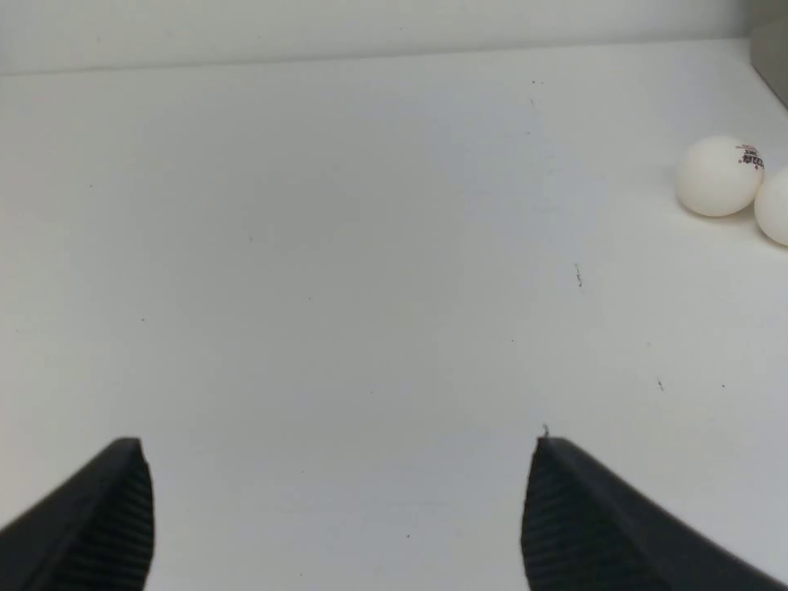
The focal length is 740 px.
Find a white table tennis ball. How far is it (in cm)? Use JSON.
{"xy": [723, 167], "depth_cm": 35.7}
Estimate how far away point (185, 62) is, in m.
0.56
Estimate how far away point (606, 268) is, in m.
0.36
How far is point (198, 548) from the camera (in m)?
0.26
